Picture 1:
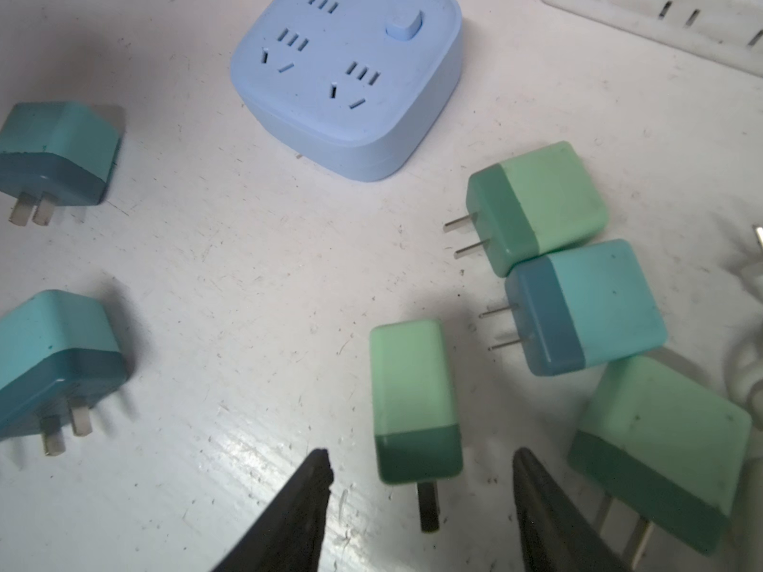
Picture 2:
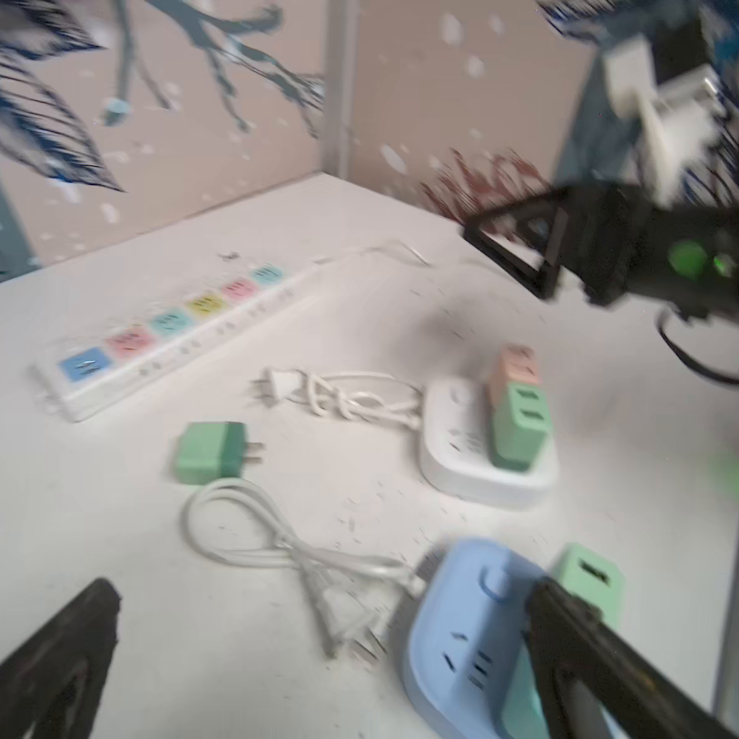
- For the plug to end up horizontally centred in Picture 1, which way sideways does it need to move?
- Right
